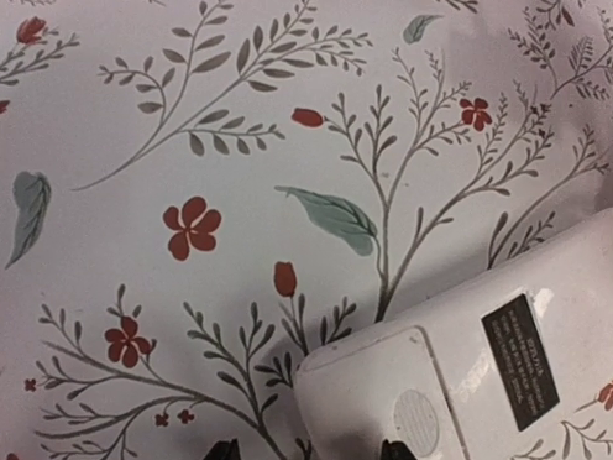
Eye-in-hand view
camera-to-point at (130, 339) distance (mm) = 103
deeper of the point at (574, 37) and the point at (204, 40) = point at (574, 37)
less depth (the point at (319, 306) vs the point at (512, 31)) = point at (319, 306)
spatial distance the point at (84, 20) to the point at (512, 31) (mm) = 169
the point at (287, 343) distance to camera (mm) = 111
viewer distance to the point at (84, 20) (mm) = 118
